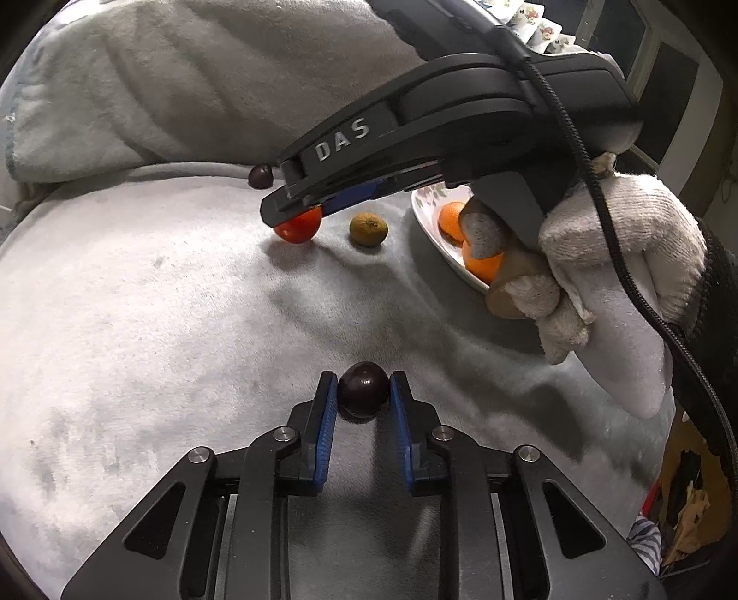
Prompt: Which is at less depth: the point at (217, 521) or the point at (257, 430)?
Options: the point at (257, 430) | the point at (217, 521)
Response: the point at (217, 521)

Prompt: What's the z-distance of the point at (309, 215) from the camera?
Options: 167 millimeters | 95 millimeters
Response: 167 millimeters

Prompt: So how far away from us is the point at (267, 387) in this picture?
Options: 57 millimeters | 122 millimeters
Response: 122 millimeters

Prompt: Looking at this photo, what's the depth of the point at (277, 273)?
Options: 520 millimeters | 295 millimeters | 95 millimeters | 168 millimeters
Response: 168 millimeters

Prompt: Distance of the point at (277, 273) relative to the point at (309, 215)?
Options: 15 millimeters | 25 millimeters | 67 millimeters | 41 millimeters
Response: 41 millimeters

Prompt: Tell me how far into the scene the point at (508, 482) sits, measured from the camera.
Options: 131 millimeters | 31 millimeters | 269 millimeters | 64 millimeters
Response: 64 millimeters

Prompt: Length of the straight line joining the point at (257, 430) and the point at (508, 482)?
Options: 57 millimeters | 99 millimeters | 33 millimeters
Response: 99 millimeters

